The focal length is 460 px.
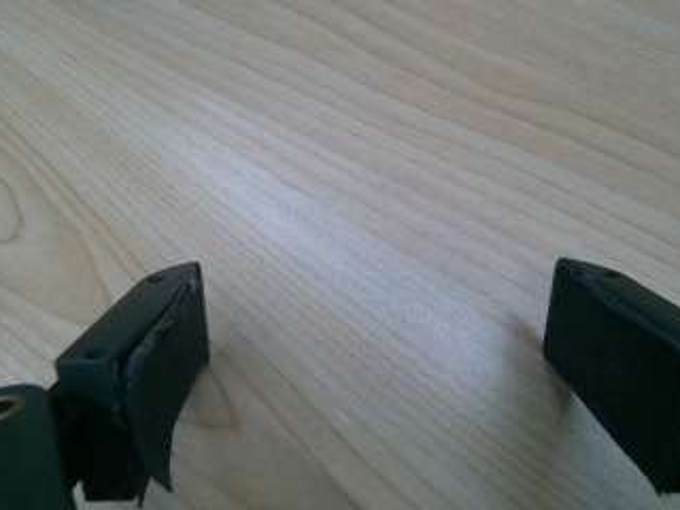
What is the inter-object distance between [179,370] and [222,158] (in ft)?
0.24

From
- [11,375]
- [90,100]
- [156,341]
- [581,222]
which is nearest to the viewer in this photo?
[156,341]

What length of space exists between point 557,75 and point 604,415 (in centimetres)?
11.5

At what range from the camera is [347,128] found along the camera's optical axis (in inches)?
5.38

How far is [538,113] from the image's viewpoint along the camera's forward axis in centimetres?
14.0

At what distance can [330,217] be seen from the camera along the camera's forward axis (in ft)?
0.40

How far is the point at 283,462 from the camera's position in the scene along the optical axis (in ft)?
0.30

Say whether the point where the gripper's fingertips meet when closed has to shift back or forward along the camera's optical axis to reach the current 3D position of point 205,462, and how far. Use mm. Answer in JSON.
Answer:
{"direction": "back", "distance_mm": 20}

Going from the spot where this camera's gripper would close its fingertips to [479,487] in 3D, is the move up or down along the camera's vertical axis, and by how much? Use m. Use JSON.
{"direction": "down", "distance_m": 0.040}

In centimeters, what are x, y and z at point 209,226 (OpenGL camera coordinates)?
(-3.4, 0.7, -12.0)

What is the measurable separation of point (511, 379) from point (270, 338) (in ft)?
0.18

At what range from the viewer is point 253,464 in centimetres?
9.3

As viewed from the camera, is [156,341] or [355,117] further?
[355,117]

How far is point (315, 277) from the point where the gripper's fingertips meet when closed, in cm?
1.5

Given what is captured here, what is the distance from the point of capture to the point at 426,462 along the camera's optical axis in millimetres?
93

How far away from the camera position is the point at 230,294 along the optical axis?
0.11 m

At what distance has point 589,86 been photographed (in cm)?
14.6

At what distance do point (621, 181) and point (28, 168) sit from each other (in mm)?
166

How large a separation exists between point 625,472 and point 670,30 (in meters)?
0.15

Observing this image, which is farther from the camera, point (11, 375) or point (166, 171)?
point (166, 171)

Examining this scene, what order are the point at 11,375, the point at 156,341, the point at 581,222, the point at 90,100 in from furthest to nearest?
1. the point at 90,100
2. the point at 581,222
3. the point at 11,375
4. the point at 156,341

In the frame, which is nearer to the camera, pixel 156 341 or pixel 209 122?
pixel 156 341

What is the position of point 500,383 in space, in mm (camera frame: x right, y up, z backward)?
(35, -28, -101)

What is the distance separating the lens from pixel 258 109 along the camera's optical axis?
140 millimetres

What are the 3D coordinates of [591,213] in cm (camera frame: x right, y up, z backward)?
(6.7, 1.1, -12.2)

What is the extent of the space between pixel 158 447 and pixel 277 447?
0.03 m

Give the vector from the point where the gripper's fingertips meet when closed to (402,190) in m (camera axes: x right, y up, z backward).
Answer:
(0.008, 0.024, -0.013)
